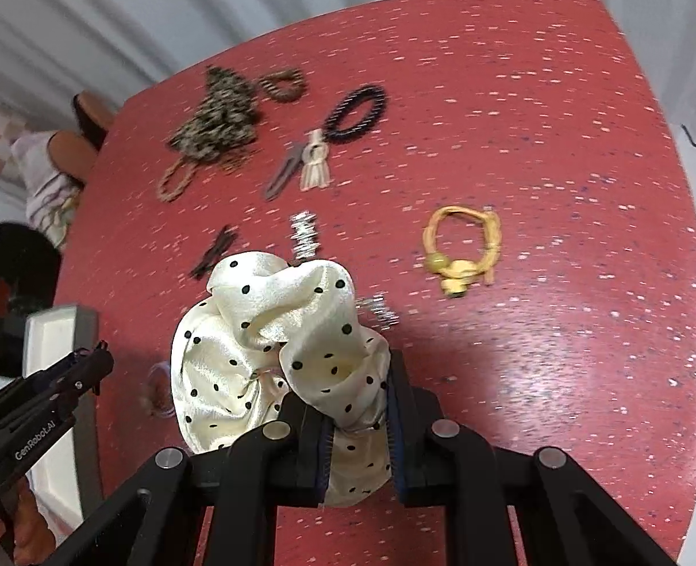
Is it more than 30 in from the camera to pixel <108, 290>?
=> no
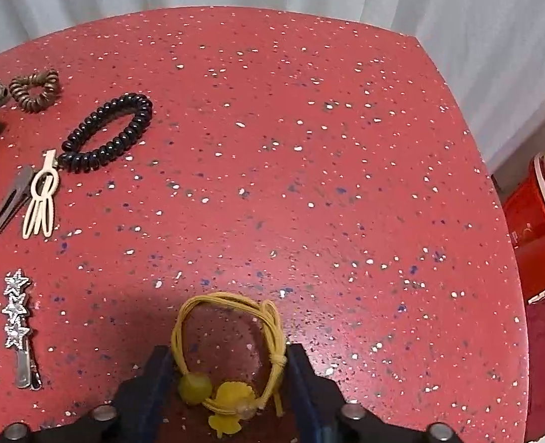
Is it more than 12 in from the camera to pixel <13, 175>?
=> no
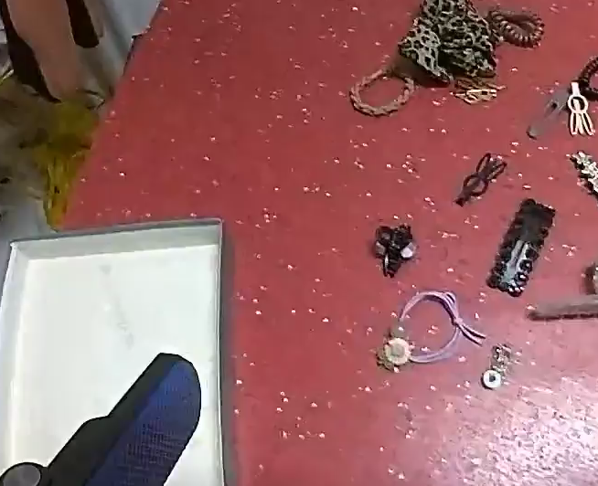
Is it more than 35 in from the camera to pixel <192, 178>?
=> no
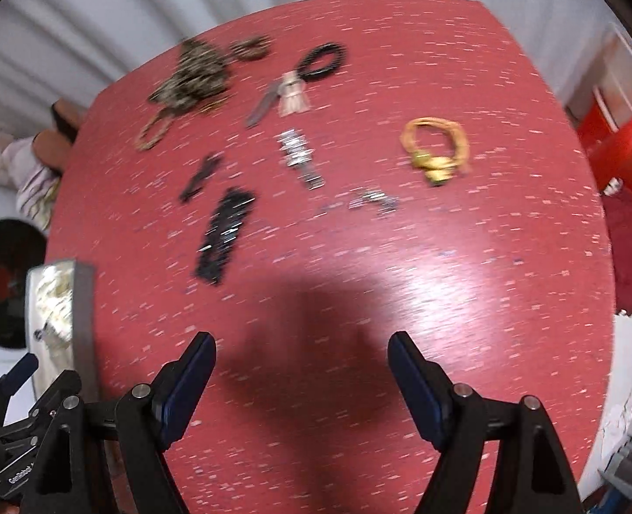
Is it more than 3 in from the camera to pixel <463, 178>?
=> yes
